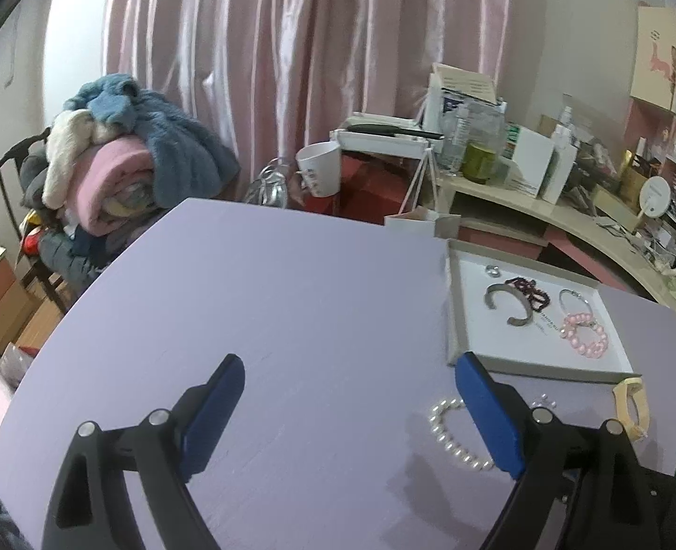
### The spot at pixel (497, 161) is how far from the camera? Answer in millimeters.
About 676 mm from the camera.

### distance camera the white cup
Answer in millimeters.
About 589 mm from the camera.

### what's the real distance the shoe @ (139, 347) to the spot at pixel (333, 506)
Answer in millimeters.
I'd need a view that shows the shoe, and this one doesn't.

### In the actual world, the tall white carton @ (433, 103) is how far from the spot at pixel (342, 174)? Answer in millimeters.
It's about 351 mm.

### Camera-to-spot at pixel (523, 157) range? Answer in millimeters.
641 mm or so.

